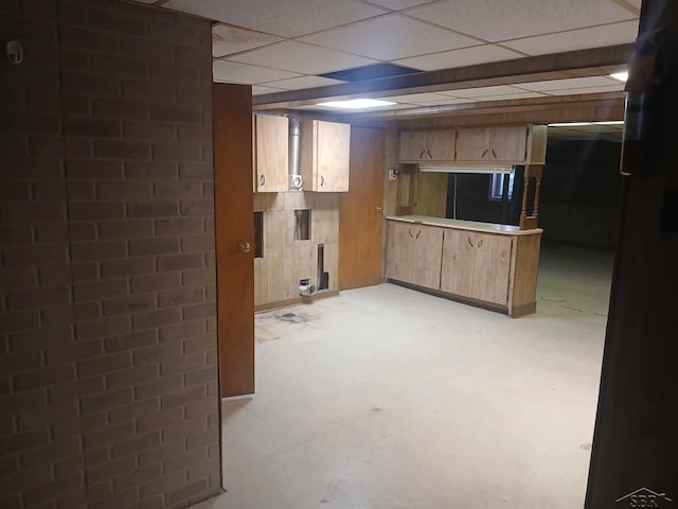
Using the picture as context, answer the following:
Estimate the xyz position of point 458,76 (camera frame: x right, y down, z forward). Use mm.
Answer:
(763, -1135, 3129)

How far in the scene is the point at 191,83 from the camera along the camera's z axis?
6.82 feet

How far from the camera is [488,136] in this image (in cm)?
555

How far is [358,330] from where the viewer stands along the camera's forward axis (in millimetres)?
4859

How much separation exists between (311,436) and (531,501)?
4.04ft

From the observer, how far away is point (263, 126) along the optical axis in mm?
4828

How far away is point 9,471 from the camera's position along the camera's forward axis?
5.87 ft

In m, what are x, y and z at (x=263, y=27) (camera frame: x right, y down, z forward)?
(-0.35, -1.04, 2.24)

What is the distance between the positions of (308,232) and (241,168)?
8.79 feet

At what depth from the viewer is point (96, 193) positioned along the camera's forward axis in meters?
1.88

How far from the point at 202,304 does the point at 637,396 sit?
188 centimetres

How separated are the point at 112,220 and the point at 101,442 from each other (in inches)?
36.2

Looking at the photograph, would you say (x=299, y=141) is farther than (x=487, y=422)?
Yes

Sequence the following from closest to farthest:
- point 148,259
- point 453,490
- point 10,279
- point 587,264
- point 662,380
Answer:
point 662,380 < point 10,279 < point 148,259 < point 453,490 < point 587,264

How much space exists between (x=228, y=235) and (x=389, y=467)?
1727 mm

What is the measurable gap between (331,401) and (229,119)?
1980 millimetres

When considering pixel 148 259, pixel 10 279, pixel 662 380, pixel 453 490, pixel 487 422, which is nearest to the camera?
pixel 662 380

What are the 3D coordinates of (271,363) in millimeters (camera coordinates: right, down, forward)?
(-553, 893, 4020)

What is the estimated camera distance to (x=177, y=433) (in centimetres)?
224

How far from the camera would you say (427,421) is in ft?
10.3

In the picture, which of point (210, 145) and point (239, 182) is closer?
point (210, 145)

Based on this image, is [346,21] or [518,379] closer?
[346,21]

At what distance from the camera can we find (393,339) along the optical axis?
15.2 ft
